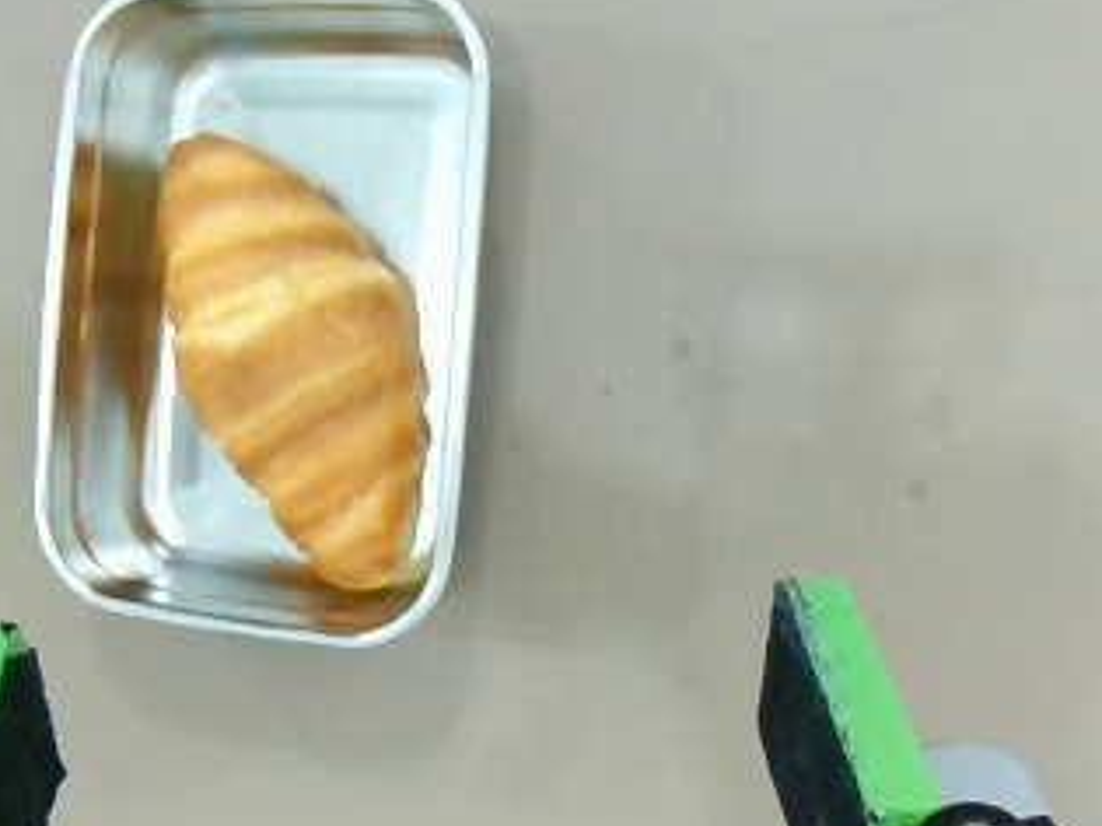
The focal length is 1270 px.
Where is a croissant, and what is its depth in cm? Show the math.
Pixel: (292, 320)
Endpoints: (264, 156), (339, 587)
Size in pixels = √((339 − 264)² + (587 − 156)²) = 437 px
True size ≈ 12.9 cm
Depth = focal length × true size / size in pixels = 1270 × 12.9 / 437 = 37.5 cm
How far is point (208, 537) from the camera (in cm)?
40.5
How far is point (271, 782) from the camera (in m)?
0.400
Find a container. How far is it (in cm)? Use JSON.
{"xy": [355, 82], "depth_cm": 39.3}
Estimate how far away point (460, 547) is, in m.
0.384
